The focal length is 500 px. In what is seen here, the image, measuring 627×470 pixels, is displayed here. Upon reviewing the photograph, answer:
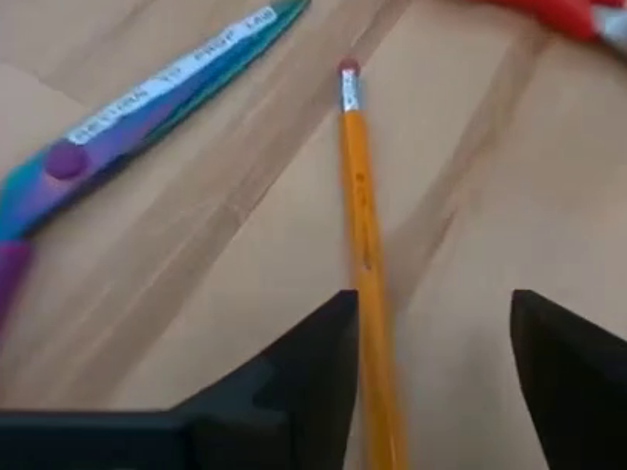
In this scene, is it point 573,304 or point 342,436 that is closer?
point 342,436

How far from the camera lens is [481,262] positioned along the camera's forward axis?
125 millimetres

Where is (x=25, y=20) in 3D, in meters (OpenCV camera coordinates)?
(-0.089, -0.067, 0.167)

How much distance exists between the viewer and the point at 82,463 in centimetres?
3.9

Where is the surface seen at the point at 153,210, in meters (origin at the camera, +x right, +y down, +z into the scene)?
(-0.041, -0.007, 0.137)

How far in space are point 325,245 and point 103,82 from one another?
0.084 meters

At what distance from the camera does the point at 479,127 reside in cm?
14.1

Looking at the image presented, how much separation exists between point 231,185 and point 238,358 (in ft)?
0.151

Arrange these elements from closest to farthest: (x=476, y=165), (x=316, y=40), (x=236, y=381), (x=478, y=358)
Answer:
(x=236, y=381) → (x=478, y=358) → (x=476, y=165) → (x=316, y=40)

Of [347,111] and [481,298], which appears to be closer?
[481,298]

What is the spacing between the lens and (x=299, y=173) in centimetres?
13.8

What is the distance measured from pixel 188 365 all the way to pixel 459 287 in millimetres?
67

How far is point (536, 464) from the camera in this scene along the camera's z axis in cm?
10.5

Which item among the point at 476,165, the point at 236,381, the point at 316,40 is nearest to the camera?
the point at 236,381

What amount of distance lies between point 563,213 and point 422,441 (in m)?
0.071

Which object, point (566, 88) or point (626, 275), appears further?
point (566, 88)

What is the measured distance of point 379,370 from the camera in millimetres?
114

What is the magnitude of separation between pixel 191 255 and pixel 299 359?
65 millimetres

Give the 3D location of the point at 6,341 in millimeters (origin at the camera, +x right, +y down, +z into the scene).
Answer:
(-69, 24, 125)

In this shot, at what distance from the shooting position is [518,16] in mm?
158

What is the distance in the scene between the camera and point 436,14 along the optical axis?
0.525ft

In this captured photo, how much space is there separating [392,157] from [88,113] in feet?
0.286

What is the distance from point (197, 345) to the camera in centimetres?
12.1
